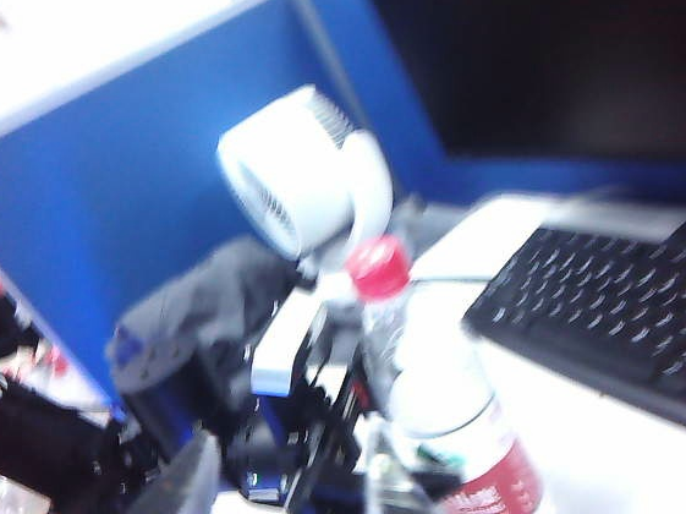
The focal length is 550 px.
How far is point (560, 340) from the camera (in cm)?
44.8
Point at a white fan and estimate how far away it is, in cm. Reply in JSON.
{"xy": [308, 176], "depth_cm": 68.6}
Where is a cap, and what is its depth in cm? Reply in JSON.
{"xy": [379, 266], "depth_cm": 28.7}
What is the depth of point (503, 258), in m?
0.613
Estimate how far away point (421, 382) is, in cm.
28.9
